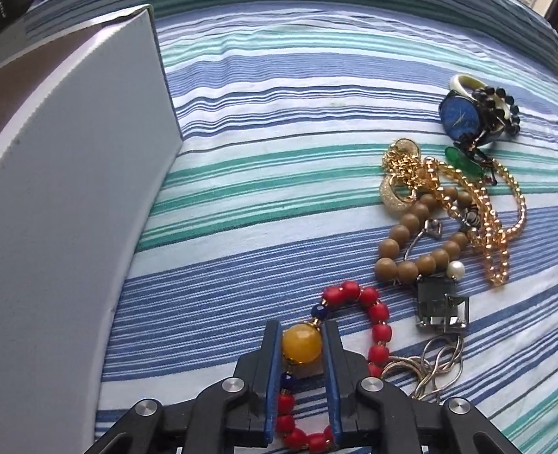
the spot at pixel (x=271, y=199) camera range ... 6.4 inches
range to the spot at pixel (x=491, y=240) ... 5.6 inches
range the spot at pixel (x=363, y=321) to the spot at pixel (x=491, y=240) ... 3.9 inches
the spot at pixel (x=144, y=409) camera range ... 2.4 inches
point-to-point distance the spot at pixel (x=423, y=47)–the spot at pixel (x=271, y=199) ... 12.7 inches
depth of the spot at pixel (x=62, y=157) ... 3.1 inches
the spot at pixel (x=353, y=277) ↔ the spot at pixel (x=62, y=157) distance ... 5.6 inches
